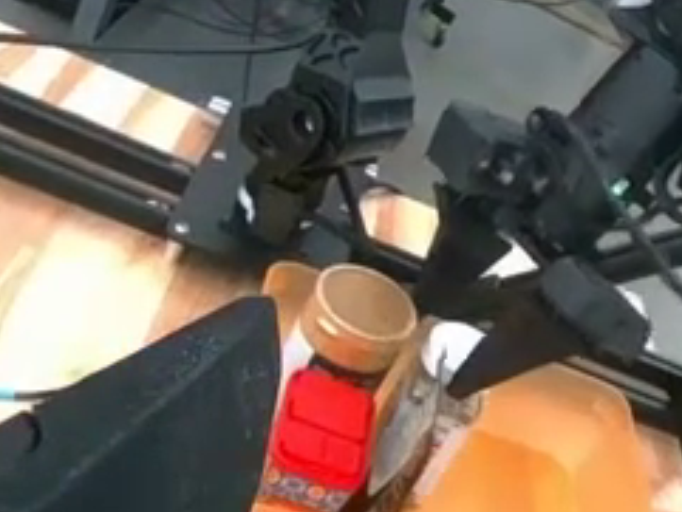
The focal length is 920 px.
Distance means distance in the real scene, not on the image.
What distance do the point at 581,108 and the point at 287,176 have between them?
233 mm

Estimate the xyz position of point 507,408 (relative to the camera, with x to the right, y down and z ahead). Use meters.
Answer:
(0.115, 0.104, 0.624)

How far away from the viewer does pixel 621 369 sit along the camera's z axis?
73.7 cm

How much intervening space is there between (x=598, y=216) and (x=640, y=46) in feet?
0.297

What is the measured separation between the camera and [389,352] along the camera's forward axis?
0.490m

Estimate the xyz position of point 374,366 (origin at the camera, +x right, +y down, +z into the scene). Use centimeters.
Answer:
(2.0, 5.7, 49.2)

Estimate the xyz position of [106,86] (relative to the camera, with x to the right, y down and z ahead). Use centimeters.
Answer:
(-18.9, -14.1, 78.6)

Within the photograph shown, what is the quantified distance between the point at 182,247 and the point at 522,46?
352.8cm

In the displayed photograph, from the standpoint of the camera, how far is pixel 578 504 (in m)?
0.601

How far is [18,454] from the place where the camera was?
0.238 ft

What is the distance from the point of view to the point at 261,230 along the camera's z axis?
0.656 meters

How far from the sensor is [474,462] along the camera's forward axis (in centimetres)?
60.3

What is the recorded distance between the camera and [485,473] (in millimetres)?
601

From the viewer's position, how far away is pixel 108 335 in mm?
576

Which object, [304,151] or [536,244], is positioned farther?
[304,151]

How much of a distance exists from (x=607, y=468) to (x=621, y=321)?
0.649 ft

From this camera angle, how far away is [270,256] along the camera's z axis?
0.651m

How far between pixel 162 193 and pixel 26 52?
0.195m

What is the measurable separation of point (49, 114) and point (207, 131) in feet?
0.445
